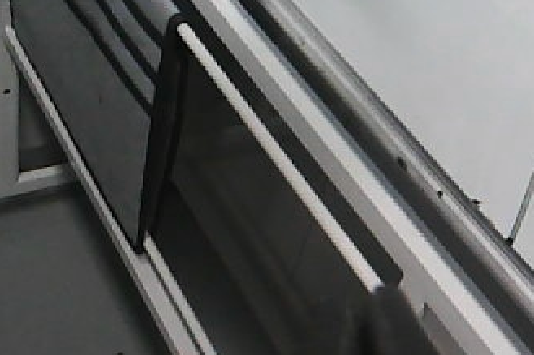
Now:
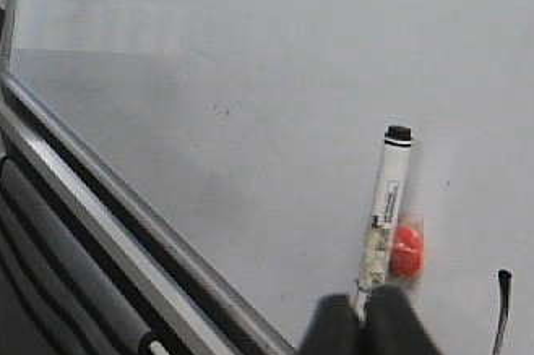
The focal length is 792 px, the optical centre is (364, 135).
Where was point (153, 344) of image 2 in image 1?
[181, 26]
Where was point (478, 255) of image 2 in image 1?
out of view
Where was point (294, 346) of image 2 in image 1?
[333, 44]
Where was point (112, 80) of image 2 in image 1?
out of view
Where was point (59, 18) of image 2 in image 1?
out of view
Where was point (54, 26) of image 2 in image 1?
out of view
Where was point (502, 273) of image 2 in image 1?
out of view
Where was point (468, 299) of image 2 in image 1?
out of view
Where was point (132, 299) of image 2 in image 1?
out of view
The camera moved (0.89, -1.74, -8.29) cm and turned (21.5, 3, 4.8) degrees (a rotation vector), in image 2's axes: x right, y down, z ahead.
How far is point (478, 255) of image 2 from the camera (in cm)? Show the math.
Same point in image 1: out of view, so can't triangulate
Estimated depth ≈ 40.5 cm
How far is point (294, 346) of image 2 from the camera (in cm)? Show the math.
Same point in image 1: (333, 44)
Lens distortion: small
Without the rotation = (333, 44) rotated by (-21.5, -3, -4.8) degrees = (294, 351)
Disparity in y = 351 - 346 = 5 px, too small to triangulate
Estimated depth ≈ 52.7 cm
